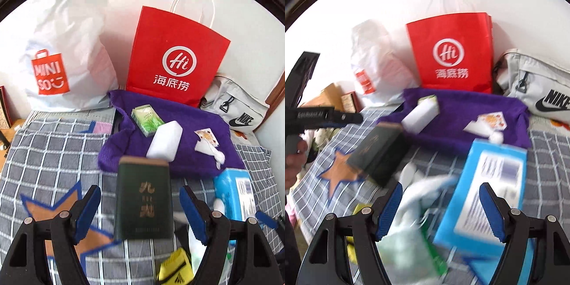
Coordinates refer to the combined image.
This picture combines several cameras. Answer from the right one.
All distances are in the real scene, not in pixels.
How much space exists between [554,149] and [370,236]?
349 mm

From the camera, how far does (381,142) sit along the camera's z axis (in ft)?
0.788

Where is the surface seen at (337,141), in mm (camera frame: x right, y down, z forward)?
(-321, -9, 403)

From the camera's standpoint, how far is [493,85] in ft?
1.126

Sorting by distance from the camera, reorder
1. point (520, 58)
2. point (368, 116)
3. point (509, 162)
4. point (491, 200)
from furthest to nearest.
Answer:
1. point (368, 116)
2. point (520, 58)
3. point (509, 162)
4. point (491, 200)

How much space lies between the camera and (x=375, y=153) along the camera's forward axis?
224mm

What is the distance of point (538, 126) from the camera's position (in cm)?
26.1

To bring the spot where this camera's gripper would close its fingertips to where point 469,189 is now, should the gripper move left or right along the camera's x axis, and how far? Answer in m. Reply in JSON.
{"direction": "right", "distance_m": 0.035}

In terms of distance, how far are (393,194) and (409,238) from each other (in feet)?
0.309

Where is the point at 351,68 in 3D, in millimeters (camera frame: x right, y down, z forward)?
(-271, -261, 367)

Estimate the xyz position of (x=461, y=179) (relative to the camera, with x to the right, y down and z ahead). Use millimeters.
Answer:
(42, 46, 164)

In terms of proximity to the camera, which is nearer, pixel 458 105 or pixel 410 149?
pixel 410 149

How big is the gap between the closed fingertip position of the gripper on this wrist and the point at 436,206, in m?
0.093

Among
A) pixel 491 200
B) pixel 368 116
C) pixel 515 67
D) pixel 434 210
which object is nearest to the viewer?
pixel 491 200

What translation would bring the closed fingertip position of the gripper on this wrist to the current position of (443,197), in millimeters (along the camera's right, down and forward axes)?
(10, 46, 80)

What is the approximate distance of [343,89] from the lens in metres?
0.768

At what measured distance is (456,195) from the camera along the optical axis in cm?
14.9

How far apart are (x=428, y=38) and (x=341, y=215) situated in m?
0.479

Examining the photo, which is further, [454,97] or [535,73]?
[454,97]

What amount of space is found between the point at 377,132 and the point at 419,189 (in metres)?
0.159

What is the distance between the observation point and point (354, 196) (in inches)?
9.47

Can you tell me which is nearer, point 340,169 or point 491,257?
point 491,257

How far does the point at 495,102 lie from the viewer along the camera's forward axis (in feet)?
1.085

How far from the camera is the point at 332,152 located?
364mm

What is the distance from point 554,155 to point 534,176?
87mm

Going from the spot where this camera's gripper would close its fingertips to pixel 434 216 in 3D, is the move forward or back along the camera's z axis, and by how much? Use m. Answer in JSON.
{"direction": "forward", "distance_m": 0.060}

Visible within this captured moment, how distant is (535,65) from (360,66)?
0.498m
